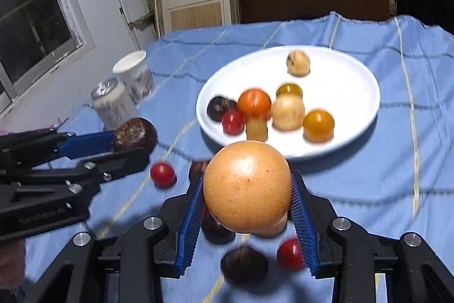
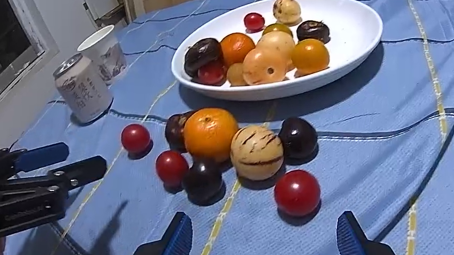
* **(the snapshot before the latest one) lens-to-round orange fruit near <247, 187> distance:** 9.8 cm
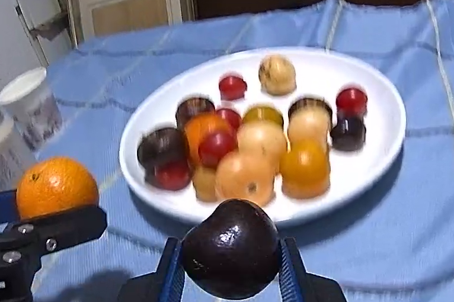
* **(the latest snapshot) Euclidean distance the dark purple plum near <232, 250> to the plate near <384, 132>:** 22.8 cm
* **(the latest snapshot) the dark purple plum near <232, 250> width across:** 3.1 cm
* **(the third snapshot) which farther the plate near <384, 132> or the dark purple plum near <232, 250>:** The plate
